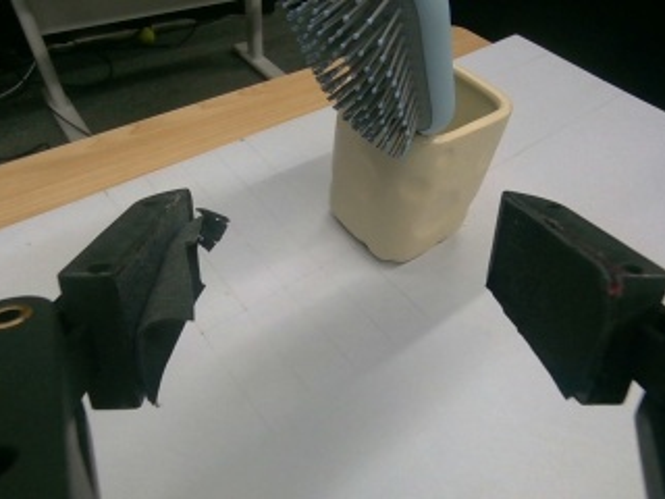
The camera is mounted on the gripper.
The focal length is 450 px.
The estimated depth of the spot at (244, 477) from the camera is 219 millimeters.
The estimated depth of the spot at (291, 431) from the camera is 235 millimeters.
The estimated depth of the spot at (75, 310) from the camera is 74 millimeters.
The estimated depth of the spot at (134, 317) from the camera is 78 millimeters.
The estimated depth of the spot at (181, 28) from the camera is 1921 millimeters.
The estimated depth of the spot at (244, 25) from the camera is 2001 millimeters.
